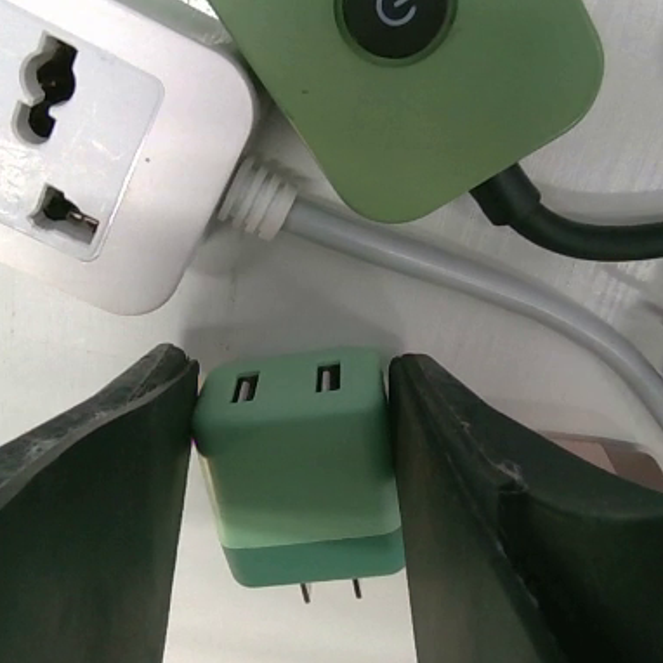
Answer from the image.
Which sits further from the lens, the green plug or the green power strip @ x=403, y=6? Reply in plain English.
Of the green power strip @ x=403, y=6 and the green plug, the one with the larger depth is the green plug.
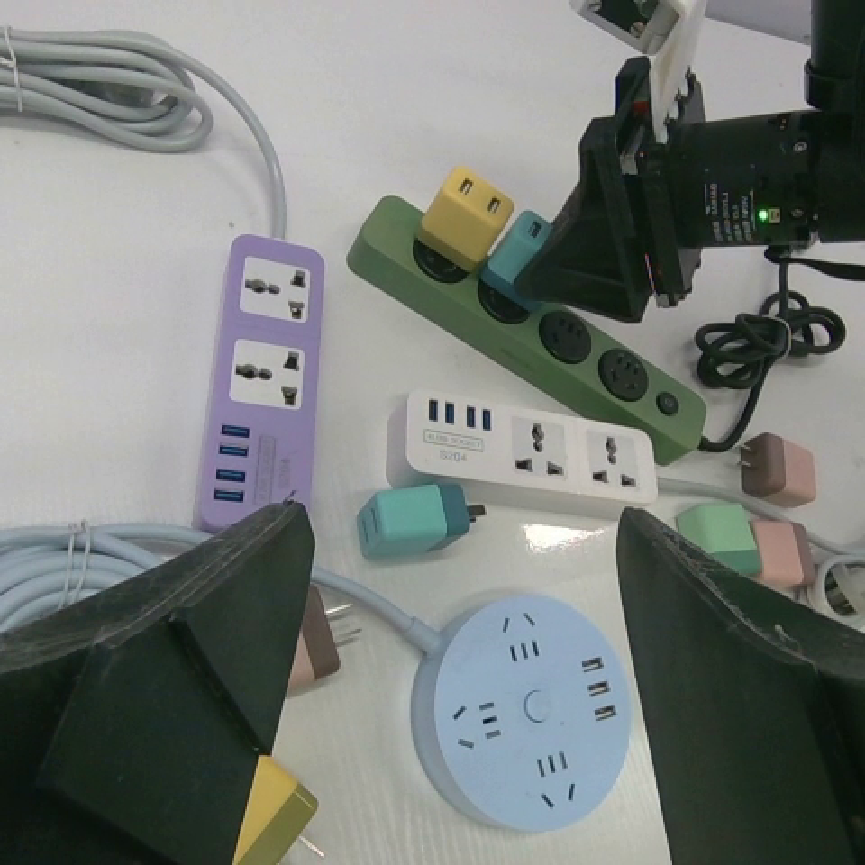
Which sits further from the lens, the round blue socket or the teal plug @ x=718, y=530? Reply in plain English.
Of the teal plug @ x=718, y=530 and the round blue socket, the one with the larger depth is the teal plug.
